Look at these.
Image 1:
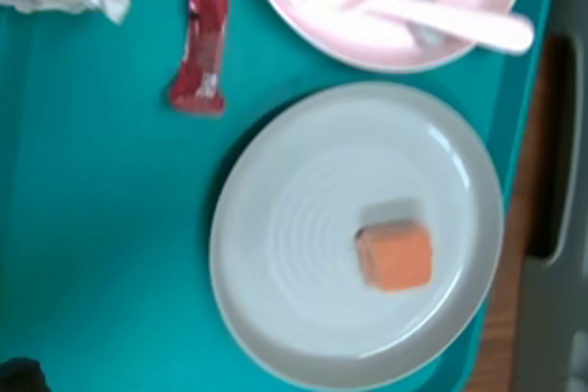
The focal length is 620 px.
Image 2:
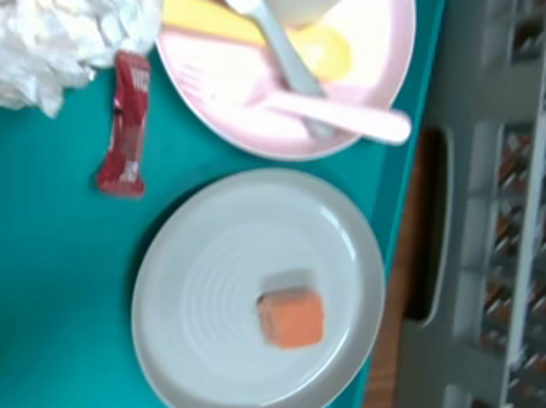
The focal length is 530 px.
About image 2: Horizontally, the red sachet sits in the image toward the left.
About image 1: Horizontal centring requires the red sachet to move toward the right.
